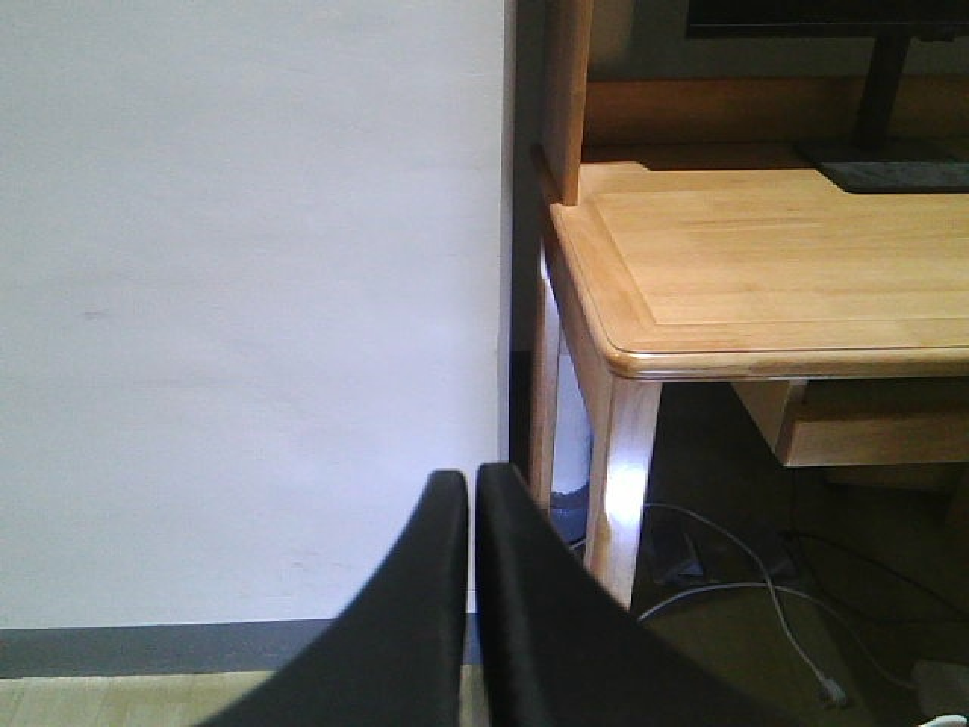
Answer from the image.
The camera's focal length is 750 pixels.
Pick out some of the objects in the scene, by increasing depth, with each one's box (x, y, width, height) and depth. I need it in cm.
- black computer monitor: [686, 0, 283, 192], 87.0 cm
- white cable: [643, 503, 203, 204], 111.6 cm

